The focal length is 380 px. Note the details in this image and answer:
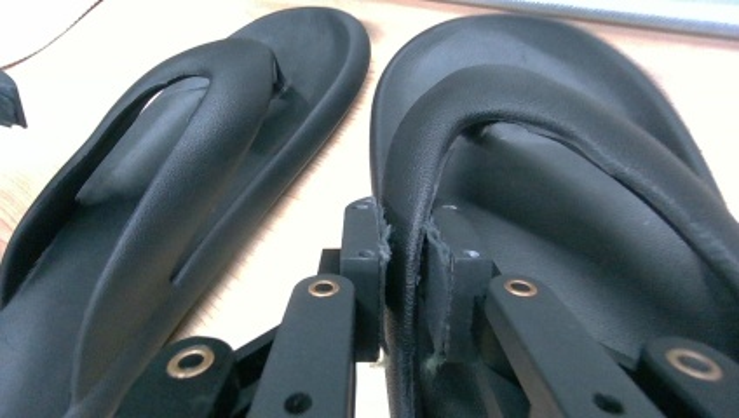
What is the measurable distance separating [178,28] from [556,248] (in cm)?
30.6

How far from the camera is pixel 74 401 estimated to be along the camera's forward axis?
15.1 cm

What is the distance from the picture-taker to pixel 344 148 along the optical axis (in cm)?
19.3

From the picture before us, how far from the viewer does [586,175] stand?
0.119 metres

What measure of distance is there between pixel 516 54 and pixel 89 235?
22.4 centimetres

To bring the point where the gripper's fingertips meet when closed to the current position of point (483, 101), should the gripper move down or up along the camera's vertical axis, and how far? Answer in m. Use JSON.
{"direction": "up", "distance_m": 0.037}

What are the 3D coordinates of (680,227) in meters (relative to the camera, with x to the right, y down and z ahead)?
(0.078, 0.005, 0.094)

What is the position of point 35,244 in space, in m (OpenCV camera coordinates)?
(-0.166, 0.018, 0.188)

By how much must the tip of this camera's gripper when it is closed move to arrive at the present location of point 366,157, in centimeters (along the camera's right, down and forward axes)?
(-1.0, -3.2, 7.4)

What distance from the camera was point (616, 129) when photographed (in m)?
0.102

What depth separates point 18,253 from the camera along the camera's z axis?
18.4cm

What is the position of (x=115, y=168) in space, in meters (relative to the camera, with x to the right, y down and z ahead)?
(-0.138, -0.022, 0.205)

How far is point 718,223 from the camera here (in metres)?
0.091

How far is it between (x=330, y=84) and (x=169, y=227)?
0.100m

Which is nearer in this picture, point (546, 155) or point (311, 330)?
point (311, 330)

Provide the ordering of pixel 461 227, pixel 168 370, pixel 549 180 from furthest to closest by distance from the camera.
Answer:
pixel 549 180
pixel 461 227
pixel 168 370

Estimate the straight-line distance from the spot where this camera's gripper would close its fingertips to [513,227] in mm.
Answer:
44

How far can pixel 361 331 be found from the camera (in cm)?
7.8

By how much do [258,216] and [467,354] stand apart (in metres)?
0.127

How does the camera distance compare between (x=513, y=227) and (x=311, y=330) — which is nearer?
(x=311, y=330)

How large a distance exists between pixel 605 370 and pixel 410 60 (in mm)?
156

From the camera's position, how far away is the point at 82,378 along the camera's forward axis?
0.149 m

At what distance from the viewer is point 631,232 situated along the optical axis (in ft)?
0.344

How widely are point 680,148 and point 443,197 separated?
0.271 feet

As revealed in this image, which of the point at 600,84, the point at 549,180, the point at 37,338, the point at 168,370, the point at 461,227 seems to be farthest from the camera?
the point at 37,338

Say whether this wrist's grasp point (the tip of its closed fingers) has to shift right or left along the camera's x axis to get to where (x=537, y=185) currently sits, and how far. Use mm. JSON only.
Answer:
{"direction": "right", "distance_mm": 49}

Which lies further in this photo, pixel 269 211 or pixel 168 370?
pixel 269 211
